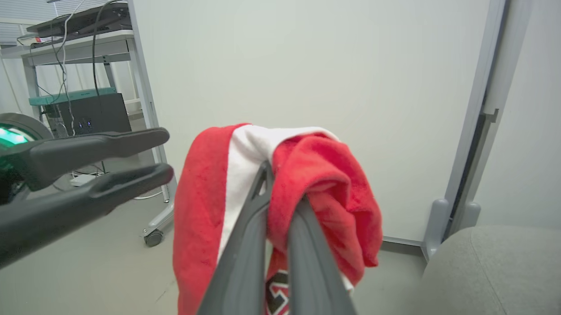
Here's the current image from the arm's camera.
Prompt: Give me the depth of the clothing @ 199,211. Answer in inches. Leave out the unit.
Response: 4.2

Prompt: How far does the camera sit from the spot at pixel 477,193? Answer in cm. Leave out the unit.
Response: 58.3

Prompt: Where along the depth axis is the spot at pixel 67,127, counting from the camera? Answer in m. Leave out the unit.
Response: 1.394

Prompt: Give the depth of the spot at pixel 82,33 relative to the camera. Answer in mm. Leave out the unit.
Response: 873

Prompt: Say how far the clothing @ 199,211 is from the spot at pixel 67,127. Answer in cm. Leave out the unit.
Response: 190.2

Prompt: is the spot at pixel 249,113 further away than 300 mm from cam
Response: yes

